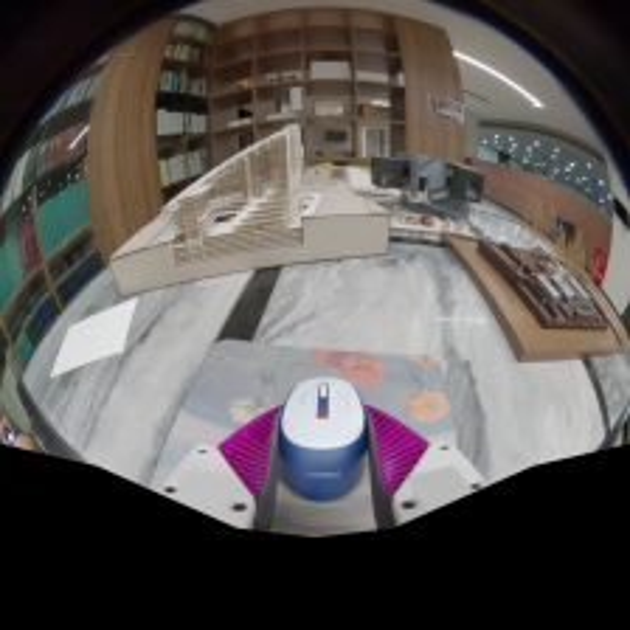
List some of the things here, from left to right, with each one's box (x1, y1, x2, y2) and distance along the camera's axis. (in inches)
- floral mouse pad: [152, 340, 453, 487], 9.4 in
- white architectural model: [163, 124, 304, 264], 16.2 in
- black computer monitor: [371, 158, 411, 188], 24.0 in
- black computer monitor: [450, 163, 484, 202], 19.0 in

